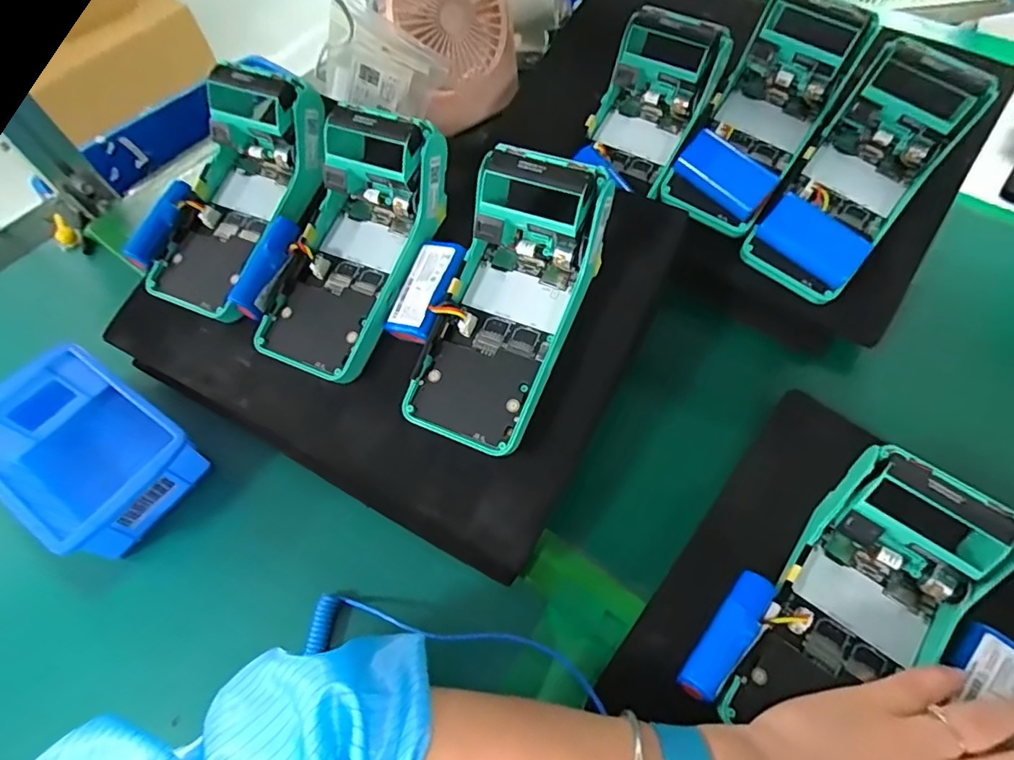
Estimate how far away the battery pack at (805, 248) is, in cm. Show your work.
Opposite edges: (770, 213), (857, 271)
Real size ≈ 7.2 cm
Size in pixels = sqrt((857 - 770)^2 + (271 - 213)^2) = 105 px
Focal length ≈ 540 px
Depth = focal length * real size / size in pixels = 540 * 7.2 / 105 = 37.0 cm
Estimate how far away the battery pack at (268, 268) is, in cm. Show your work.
Opposite edges: (287, 218), (241, 314)
Real size ≈ 6.9 cm
Size in pixels = sqrt((287 - 241)^2 + (314 - 218)^2) = 106 px
Depth = focal length * real size / size in pixels = 540 * 6.9 / 106 = 35.2 cm
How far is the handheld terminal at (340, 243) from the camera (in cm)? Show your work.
Opposite edges: (402, 117), (316, 375)
Real size ≈ 17.8 cm
Size in pixels = sqrt((402 - 316)^2 + (375 - 117)^2) = 272 px
Depth = focal length * real size / size in pixels = 540 * 17.8 / 272 = 35.3 cm
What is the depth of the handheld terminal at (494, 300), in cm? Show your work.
Opposite edges: (562, 157), (457, 443)
Real size ≈ 18.3 cm
Size in pixels = sqrt((562 - 457)^2 + (443 - 157)^2) = 305 px
Depth = focal length * real size / size in pixels = 540 * 18.3 / 305 = 32.4 cm
